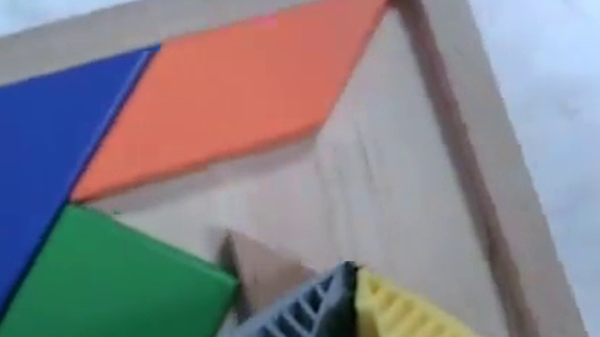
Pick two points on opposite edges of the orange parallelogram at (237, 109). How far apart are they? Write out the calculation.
Physical span ≈ 2.6 cm
Edge pixels: (214, 30), (250, 153)
Span in pixels = √((250 - 214)² + (153 - 30)²) = 128 px
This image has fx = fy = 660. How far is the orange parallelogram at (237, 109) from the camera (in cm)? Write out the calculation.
Distance from the camera = focal length · physical span / span in pixels = 660 · 2.6 / 128 = 13.4 cm
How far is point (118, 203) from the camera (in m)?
0.132
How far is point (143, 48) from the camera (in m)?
0.131
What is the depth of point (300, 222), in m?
0.138
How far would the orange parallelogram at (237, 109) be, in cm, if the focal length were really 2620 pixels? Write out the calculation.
Distance from the camera = focal length · physical span / span in pixels = 2620 · 2.6 / 128 = 53.2 cm
